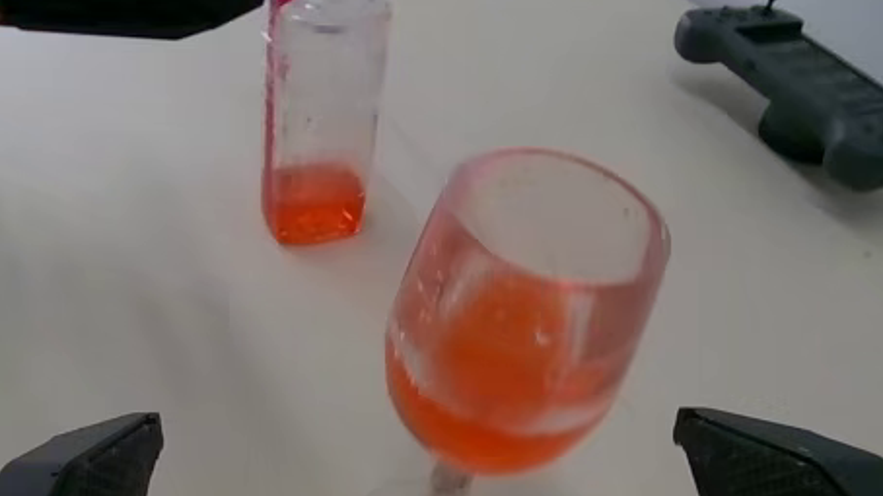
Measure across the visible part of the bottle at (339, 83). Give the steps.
True size ≈ 5.7 cm
Edge pixels: (265, 81), (381, 85)
Size in pixels = √((381 − 265)² + (85 − 81)²) = 116 px
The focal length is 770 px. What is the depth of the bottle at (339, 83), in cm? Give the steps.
Distance = focal length × true size ÷ size in pixels = 770 × 5.7 ÷ 116 = 37.8 cm
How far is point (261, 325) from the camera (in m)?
0.398
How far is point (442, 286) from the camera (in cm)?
21.0
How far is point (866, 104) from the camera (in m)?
0.525
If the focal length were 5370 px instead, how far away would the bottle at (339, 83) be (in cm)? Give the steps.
Distance = focal length × true size ÷ size in pixels = 5370 × 5.7 ÷ 116 = 263.9 cm
